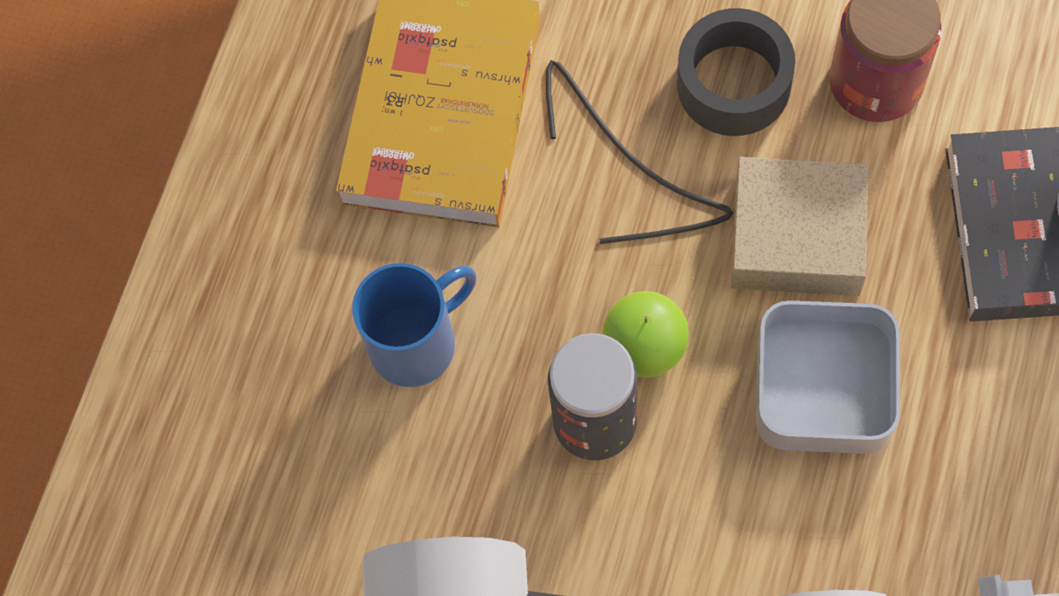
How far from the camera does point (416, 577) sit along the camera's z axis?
1137mm

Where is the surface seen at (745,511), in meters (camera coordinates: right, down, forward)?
(0.180, 0.178, 1.590)

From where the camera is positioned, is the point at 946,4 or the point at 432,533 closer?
the point at 432,533

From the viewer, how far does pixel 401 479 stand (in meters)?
1.61

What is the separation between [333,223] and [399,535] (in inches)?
11.43

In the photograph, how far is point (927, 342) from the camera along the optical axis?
163.2 cm

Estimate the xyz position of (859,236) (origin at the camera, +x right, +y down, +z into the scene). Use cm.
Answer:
(27.9, -5.2, 161.6)

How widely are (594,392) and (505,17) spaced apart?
1.338ft

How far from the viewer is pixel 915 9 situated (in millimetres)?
1601

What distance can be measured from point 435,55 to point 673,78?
0.22m

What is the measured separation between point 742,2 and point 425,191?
0.35 m

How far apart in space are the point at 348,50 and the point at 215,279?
0.25m

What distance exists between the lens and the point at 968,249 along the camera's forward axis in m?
1.63

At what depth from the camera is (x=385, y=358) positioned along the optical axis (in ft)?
5.17

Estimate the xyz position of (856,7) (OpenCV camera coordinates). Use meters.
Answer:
(0.275, -0.243, 1.604)

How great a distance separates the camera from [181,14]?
2.80m

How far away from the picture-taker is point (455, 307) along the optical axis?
1636 mm

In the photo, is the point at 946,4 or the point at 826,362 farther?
the point at 946,4

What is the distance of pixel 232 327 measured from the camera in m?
1.67

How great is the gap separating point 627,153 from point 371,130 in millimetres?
227
